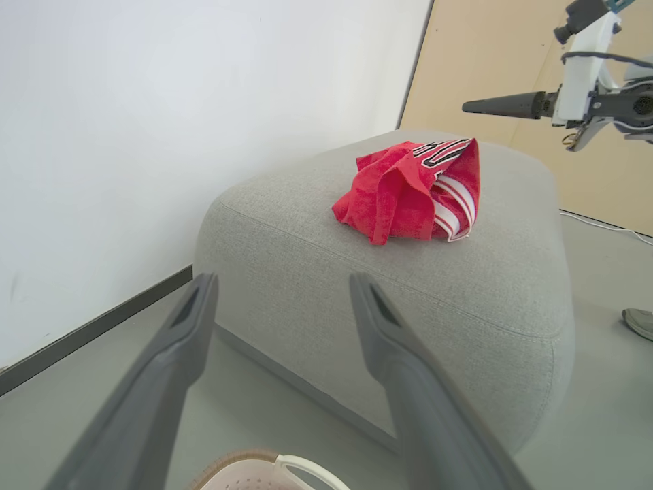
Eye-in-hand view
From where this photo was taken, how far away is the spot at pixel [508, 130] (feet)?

5.2

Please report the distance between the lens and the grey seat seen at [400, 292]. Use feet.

1.3

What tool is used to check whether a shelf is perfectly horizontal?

A spirit level

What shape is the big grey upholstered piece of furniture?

A block with rounded corners

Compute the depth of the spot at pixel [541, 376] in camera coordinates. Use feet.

1.2

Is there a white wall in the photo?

Yes, there is a white wall on the left.

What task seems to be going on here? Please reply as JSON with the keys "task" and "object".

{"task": "probably picking up laundry and putting it in a basket", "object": "red cloth item"}

